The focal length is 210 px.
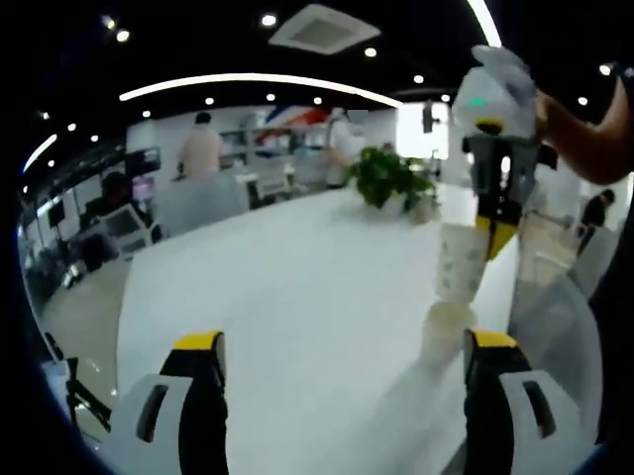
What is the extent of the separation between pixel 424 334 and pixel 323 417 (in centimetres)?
17.6

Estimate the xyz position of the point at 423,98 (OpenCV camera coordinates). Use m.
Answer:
(2.376, -4.063, 4.529)

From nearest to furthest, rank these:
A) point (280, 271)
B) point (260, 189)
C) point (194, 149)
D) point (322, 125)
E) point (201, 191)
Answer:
point (280, 271)
point (201, 191)
point (194, 149)
point (260, 189)
point (322, 125)

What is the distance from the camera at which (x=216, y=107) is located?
141.08 inches

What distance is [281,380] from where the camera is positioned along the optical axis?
0.263 meters

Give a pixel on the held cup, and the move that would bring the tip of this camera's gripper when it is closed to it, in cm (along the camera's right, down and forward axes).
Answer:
(460, 262), offset (13.0, -3.1, 7.1)

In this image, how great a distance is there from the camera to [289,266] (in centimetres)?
56.9

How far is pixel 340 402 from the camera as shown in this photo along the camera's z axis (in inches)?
9.12

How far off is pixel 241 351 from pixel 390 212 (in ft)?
2.543

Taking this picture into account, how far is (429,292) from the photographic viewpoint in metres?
0.443

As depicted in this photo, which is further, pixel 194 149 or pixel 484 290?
pixel 194 149

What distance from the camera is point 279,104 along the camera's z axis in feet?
15.276

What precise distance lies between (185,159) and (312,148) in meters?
3.988

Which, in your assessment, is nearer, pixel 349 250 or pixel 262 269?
pixel 262 269

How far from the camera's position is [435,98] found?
427.9 cm

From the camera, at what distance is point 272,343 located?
32.9 cm

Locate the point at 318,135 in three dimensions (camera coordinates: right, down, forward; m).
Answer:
(-0.547, -2.984, 5.248)

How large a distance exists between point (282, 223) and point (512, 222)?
33.38 inches
